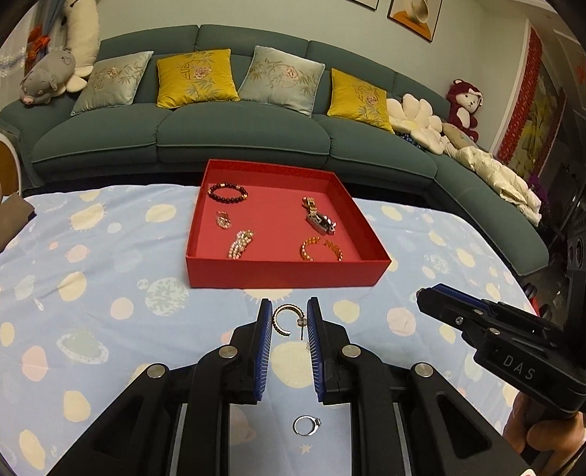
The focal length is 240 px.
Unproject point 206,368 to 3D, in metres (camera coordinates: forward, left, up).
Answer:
(0.067, 0.029, -0.043)

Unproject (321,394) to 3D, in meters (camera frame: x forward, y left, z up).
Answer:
(0.064, -0.009, -0.050)

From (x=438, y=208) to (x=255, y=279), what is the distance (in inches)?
50.27

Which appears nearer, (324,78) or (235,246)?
(235,246)

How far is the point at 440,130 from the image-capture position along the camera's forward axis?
1523 mm

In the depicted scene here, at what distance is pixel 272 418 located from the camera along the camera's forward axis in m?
0.16

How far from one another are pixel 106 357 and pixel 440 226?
0.68m

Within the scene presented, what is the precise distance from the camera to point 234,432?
14.4 cm

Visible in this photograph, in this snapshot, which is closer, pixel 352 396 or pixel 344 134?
pixel 352 396

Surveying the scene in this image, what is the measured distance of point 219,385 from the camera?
0.06m

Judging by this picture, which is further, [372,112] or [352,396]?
[372,112]

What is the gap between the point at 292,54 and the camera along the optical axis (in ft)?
3.56

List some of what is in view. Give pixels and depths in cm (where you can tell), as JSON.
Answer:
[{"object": "thin post", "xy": [302, 331]}, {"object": "long teal sofa", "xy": [232, 140], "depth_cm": 82.1}, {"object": "gold-and-steel link watch", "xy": [319, 217], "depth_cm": 38.5}, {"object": "dark beaded bracelet", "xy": [227, 192]}, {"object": "open orange beaded bangle", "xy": [321, 249]}, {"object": "small gold earring", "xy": [223, 220], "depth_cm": 34.0}]

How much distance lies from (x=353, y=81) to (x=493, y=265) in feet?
4.26

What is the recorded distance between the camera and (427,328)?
10.63 inches

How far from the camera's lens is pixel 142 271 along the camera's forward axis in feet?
0.80

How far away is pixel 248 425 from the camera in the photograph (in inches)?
5.98

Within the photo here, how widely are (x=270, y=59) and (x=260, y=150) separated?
0.68 metres
